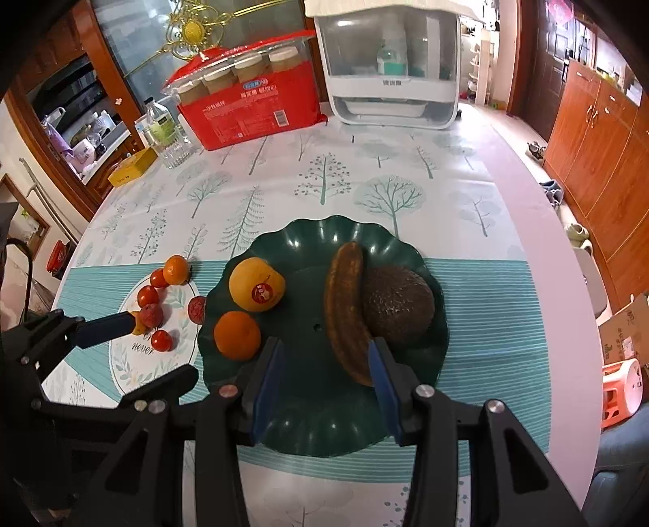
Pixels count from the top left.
(1) How wide does the avocado measure? Reply in plain English.
Solution: The avocado is approximately 5.9 centimetres in width.
(2) How far are the dark green scalloped plate at (325, 426) and the white floral plate at (122, 365) from each other? Reply in plain English.
Solution: From the dark green scalloped plate at (325, 426) to the white floral plate at (122, 365) it is 30.6 centimetres.
(3) What's the distance to the dark green scalloped plate at (325, 426) from the camera position? Reply in plain English.
Solution: The distance from the camera to the dark green scalloped plate at (325, 426) is 18.1 centimetres.
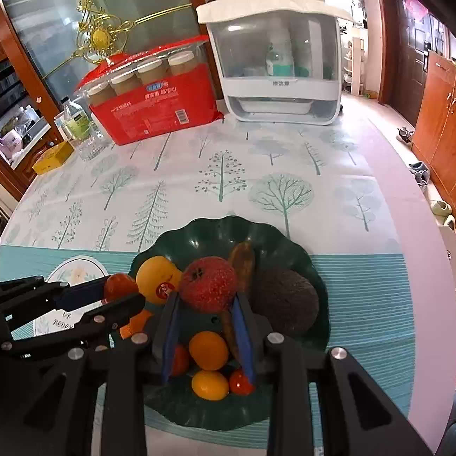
(4) How wide does the bumpy red fruit measure? Reply in plain English.
Solution: The bumpy red fruit is approximately 3.1 centimetres in width.
(5) What's the distance to the bumpy red fruit from the camera position? Reply in plain English.
Solution: The distance from the camera to the bumpy red fruit is 11.0 centimetres.
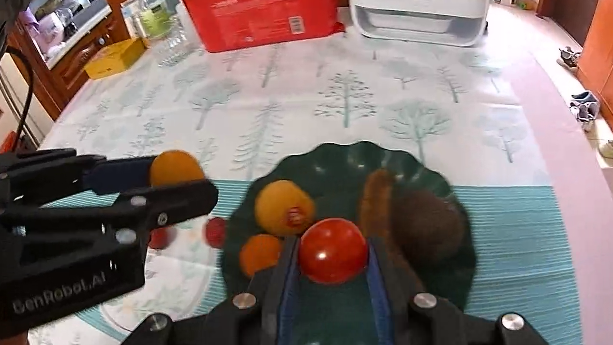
(6) How wide does the red tomato measure? Reply in plain English.
Solution: The red tomato is approximately 2.7 centimetres in width.
(7) What's the distance to the red tomato from the camera position? Reply in plain English.
Solution: The distance from the camera to the red tomato is 10.7 centimetres.
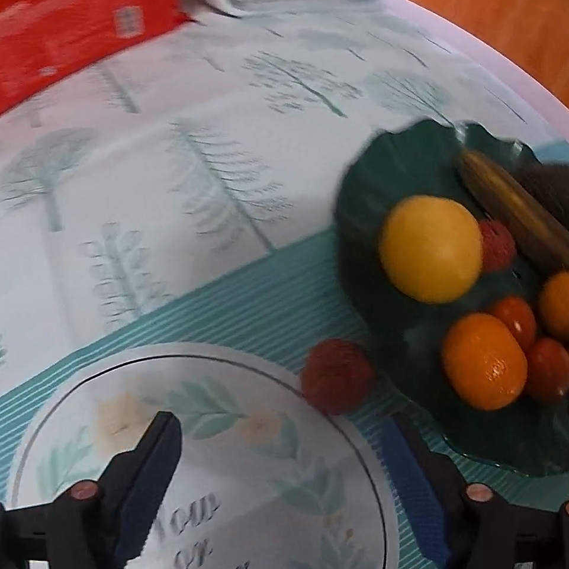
(8) How wide does the red lychee measure? Reply in plain English.
Solution: The red lychee is approximately 3.3 centimetres in width.
(9) What's the distance to the red lychee from the camera position? Reply in plain English.
Solution: The distance from the camera to the red lychee is 15.0 centimetres.
